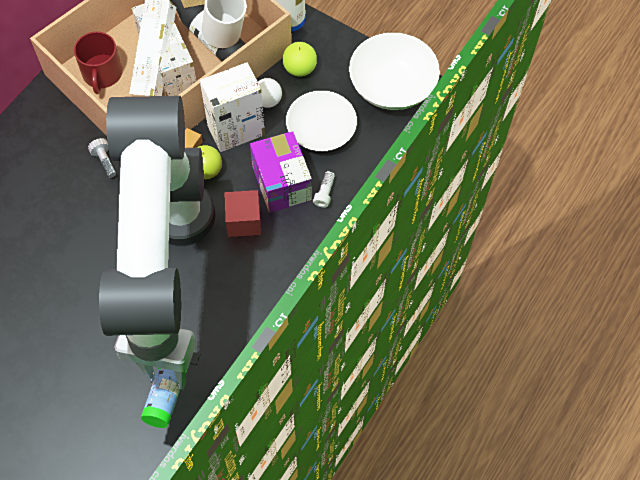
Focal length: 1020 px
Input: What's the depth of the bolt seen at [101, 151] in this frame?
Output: 6.4 ft
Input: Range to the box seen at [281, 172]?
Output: 6.1 ft
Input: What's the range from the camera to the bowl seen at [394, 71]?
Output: 6.8 ft
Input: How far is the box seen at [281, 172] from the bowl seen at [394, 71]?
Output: 1.2 ft
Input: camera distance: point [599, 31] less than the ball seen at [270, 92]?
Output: no
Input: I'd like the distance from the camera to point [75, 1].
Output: 7.9 ft
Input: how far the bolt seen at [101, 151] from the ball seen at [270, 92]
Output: 1.1 ft
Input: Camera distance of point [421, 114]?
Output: 4.5 ft
